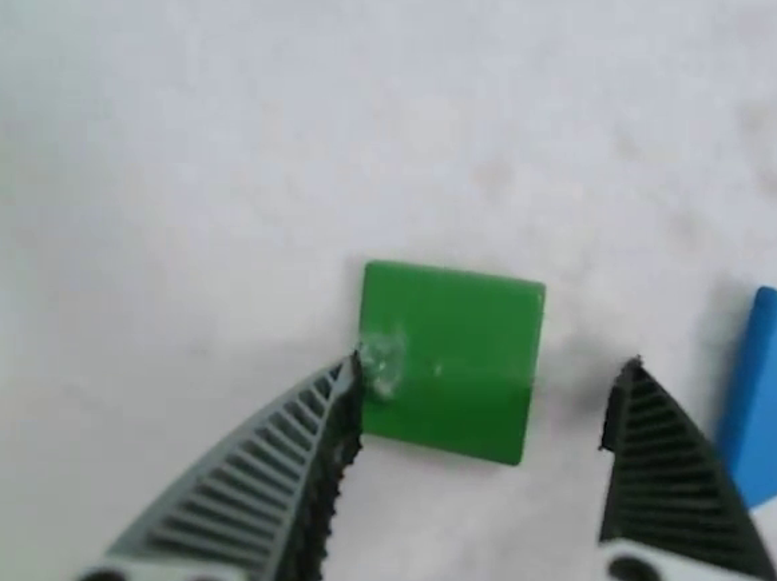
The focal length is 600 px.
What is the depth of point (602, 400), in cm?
12.3
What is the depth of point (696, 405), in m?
0.12
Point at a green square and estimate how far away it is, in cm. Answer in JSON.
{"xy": [448, 357], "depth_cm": 11.8}
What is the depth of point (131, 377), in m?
0.14
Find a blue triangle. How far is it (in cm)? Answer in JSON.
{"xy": [774, 398], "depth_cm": 11.1}
